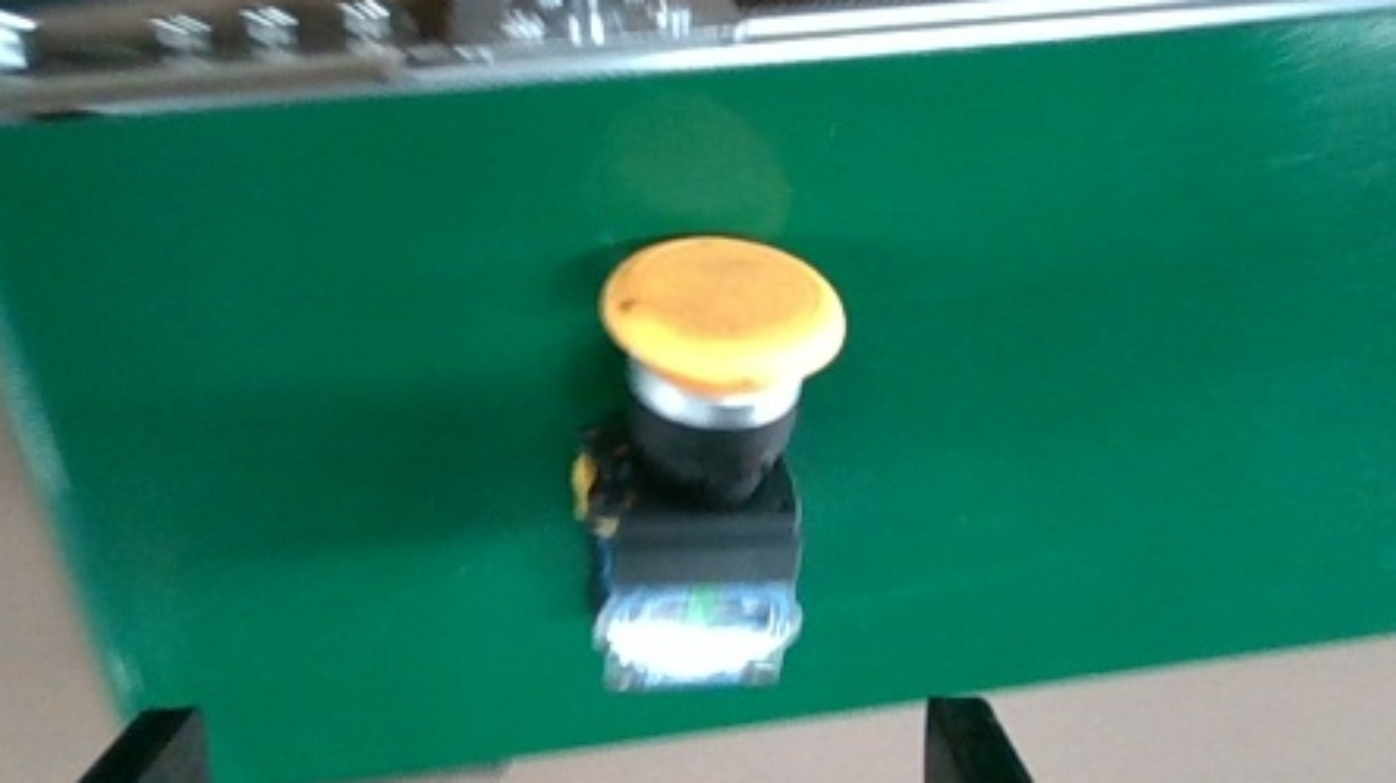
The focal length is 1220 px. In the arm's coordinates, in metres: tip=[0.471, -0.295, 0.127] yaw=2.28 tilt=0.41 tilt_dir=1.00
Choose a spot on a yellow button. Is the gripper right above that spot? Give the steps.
Yellow button: pixel (721, 312)
Where the gripper would land: (546, 442)
Offset right in the image ≈ 0.030 m
Offset up in the image ≈ 0.032 m
Image right, in the arm's axes = (cos(yaw), sin(yaw)) = (cos(2.28), sin(2.28)) = (-0.651, 0.759)
Image up, in the arm's axes = (-sin(yaw), cos(yaw)) = (-0.759, -0.651)
Move = offset right · image right + offset up · image up = 0.030 · (-0.651, 0.759) + 0.032 · (-0.759, -0.651) = (-0.044, 0.002) m
Goal = tip + move = (0.471, -0.295) + (-0.044, 0.002) = (0.427, -0.293) m
Distance to move = √((-0.044)² + 0.002²) = 0.044 m
Lined up (within 0.02 m)? 0.044 ≥ 0.02, so no
